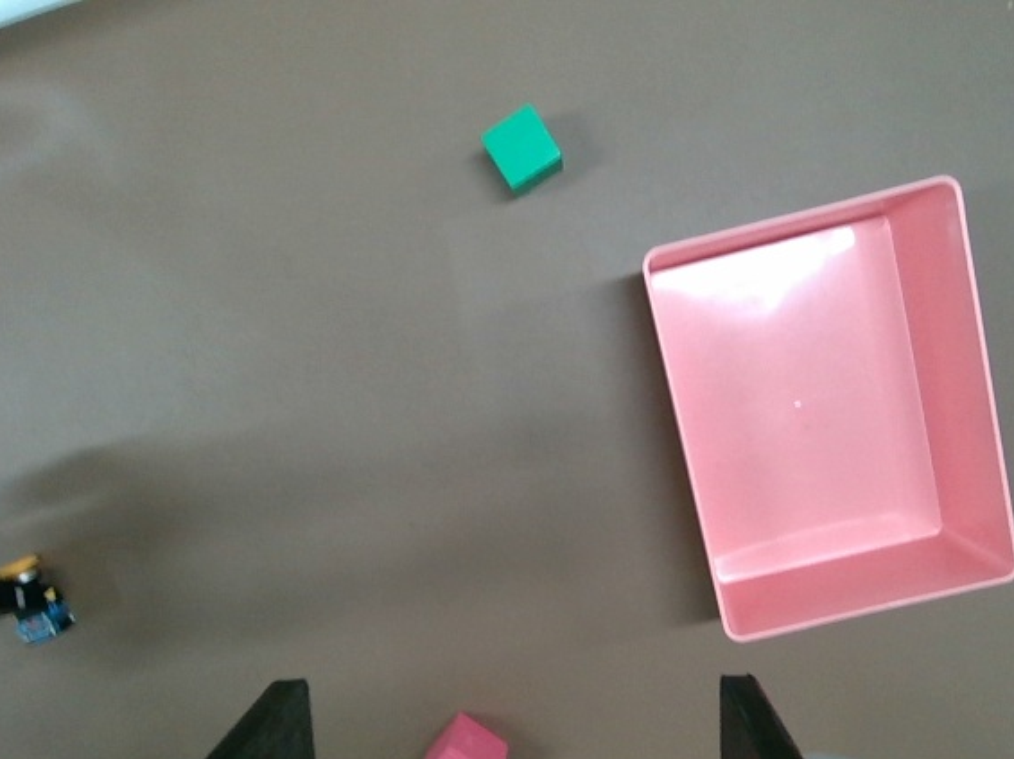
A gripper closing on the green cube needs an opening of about 5 centimeters.
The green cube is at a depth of 56 centimeters.
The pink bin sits 62 centimeters from the camera.
